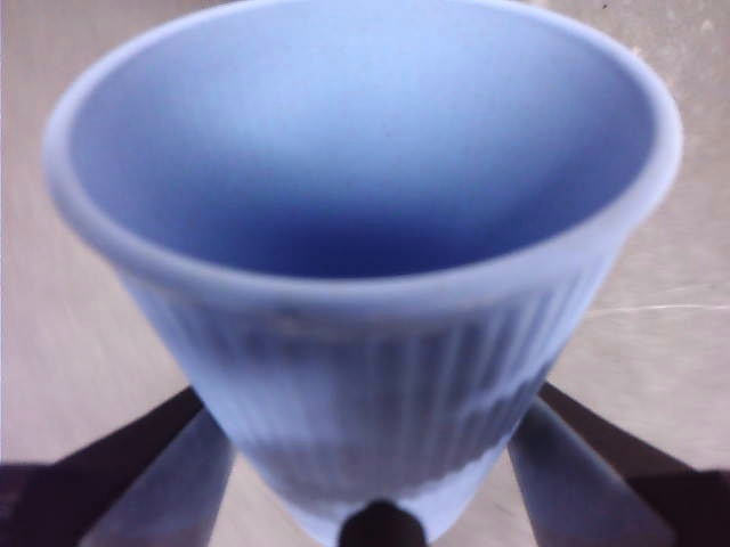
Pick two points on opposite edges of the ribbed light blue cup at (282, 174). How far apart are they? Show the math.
Actual size: about 8.3 cm
Opposite edges: (102, 60), (559, 349)
Size in pixels = sqrt((559 - 102)^2 + (349 - 60)^2) = 541 px
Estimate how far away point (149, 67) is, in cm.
8.8
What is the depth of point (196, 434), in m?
0.101
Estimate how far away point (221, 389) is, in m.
0.072
